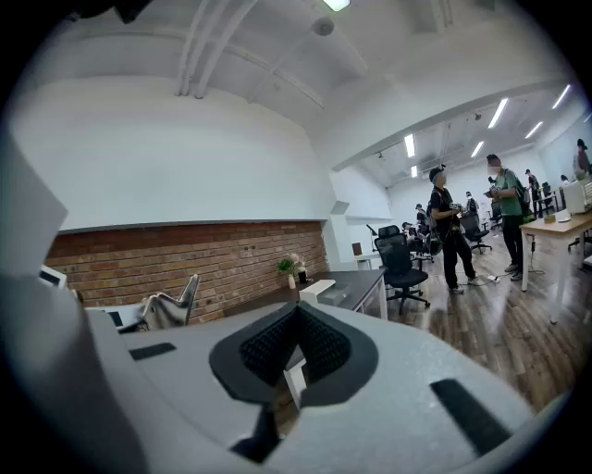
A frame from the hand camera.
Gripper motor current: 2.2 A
Query: Note to self: check how much farther the small potted plant at x=285, y=265 is from the camera than pixel x=190, y=209. Answer in a sentence.
Result: Behind pixel x=190, y=209, at a greater camera distance, sits the small potted plant at x=285, y=265, by 16.0 inches.
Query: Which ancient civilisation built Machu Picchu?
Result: The Inca
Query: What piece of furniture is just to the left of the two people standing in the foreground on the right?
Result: A black office chair
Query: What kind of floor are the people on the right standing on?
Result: A wood-look plank floor
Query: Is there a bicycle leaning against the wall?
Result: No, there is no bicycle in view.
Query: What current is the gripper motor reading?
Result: The gripper motor current is 2.2 A.
